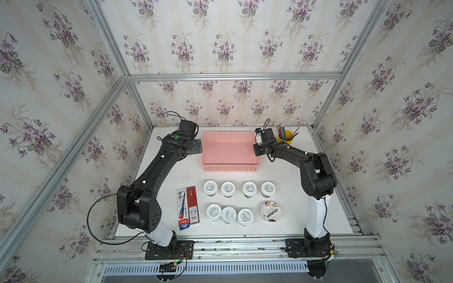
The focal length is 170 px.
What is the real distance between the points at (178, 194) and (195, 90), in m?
0.614
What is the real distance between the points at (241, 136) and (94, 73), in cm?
80.8
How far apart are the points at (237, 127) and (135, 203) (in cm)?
88.2
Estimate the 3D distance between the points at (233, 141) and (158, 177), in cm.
63.8
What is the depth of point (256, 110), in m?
1.186
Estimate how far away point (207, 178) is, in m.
0.982
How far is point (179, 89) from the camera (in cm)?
105.1
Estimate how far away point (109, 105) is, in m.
0.780
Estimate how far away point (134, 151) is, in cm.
107.1
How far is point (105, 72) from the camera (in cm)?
80.9
